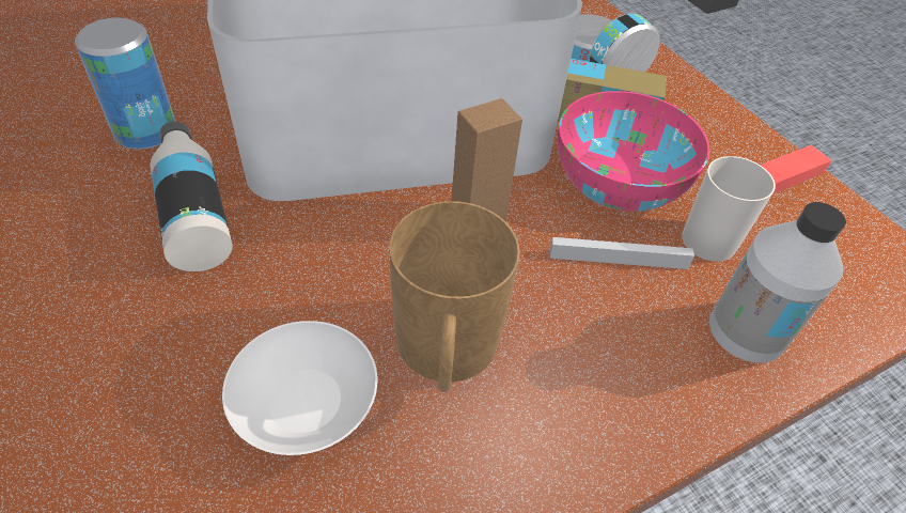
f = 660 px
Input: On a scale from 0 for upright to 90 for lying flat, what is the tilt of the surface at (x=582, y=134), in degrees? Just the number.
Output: 33
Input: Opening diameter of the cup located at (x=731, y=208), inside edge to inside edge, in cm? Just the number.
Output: 5.8
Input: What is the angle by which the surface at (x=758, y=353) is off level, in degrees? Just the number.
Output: 89
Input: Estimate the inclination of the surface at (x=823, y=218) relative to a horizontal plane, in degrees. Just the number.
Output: 0
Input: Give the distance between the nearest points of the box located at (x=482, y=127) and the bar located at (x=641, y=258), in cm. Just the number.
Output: 5.2
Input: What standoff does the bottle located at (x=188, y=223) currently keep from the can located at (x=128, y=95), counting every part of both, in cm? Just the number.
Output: 2.0
